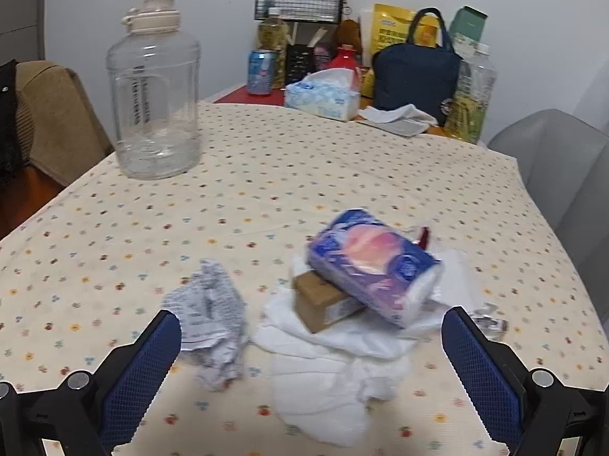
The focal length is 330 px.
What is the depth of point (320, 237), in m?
0.194
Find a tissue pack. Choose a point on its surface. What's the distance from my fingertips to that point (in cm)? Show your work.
Where the fingertips would meet: pixel (309, 305), depth ≈ 13.1 cm
Tissue pack: pixel (358, 253), depth ≈ 18.9 cm
Forward = object depth − fingertip depth = 18.9 − 13.1 = 5.8 cm
Right of the fingertips ≈ 2.9 cm
Down from the fingertips ≈ -1.6 cm
Total distance = √(forward² + right² + down²) = √(5.8² + 2.9² + (-1.6)²) = 6.7 cm
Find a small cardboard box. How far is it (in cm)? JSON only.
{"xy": [320, 303], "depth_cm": 18.3}
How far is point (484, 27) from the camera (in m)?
0.838
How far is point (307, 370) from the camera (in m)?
0.197
